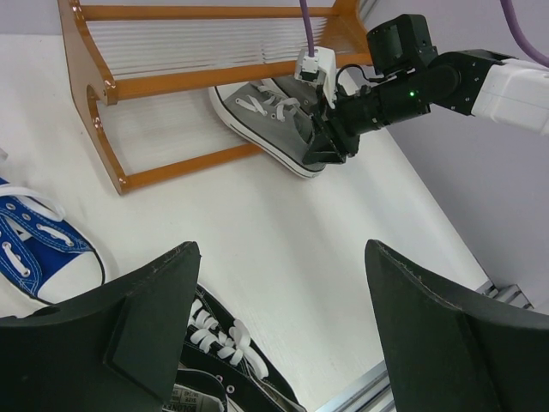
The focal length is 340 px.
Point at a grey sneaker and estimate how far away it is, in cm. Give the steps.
Position in the image: (262, 115)
Edge pixels: (256, 143), (288, 98)
Span in pixels = sqrt((288 - 256)^2 + (143 - 98)^2) = 55 px
True span: about 9.9 cm
Depth = focal length * true span / span in pixels = 340 * 9.9 / 55 = 61.2 cm
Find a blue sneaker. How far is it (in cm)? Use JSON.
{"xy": [50, 263], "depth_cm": 36.2}
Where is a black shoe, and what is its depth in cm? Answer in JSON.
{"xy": [220, 348], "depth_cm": 36.3}
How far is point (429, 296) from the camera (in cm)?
8.4
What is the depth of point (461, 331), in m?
0.068
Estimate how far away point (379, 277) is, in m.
0.125
